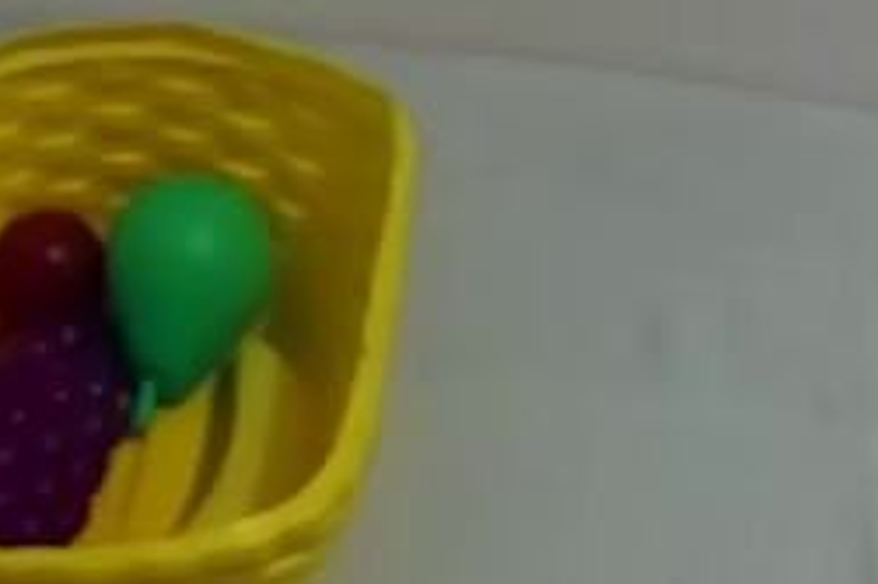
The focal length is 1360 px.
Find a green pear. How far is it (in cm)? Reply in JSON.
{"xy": [187, 271], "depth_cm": 46.6}
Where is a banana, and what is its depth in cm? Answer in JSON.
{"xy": [253, 435], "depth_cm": 49.8}
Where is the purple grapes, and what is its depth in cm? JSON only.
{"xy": [19, 438], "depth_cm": 43.4}
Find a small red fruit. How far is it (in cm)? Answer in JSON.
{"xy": [40, 264], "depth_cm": 47.9}
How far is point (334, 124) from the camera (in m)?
0.48
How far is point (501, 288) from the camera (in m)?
0.57
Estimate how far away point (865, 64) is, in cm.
64.0
